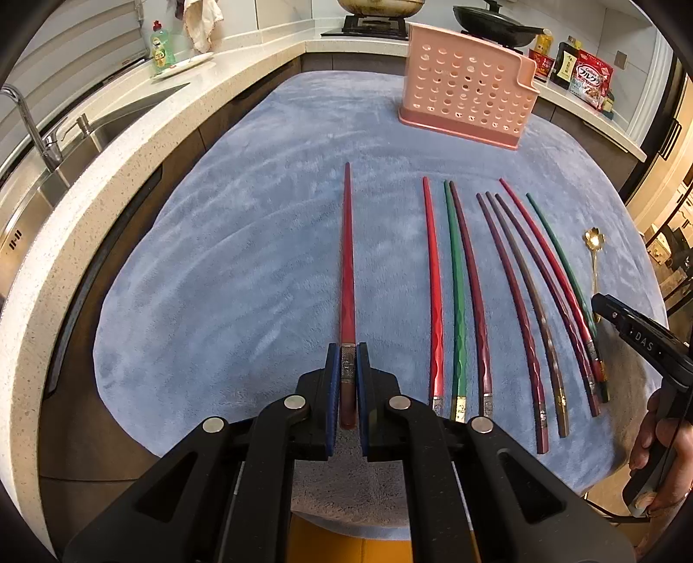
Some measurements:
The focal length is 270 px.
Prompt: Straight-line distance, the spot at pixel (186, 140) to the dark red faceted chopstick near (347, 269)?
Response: Approximately 31.1 centimetres.

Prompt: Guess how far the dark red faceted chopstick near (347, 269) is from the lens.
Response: Looks like 18.7 centimetres.

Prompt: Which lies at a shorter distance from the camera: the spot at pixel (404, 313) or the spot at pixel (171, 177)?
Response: The spot at pixel (404, 313), it seems.

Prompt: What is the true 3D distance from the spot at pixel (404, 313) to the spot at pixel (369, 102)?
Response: Approximately 34.5 centimetres.

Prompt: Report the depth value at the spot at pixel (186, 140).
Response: It's roughly 28.6 centimetres from the lens.

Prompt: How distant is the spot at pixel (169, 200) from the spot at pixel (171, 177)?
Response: Straight line: 8.0 centimetres.

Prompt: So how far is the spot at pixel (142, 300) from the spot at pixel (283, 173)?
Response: It comes to 17.6 centimetres.

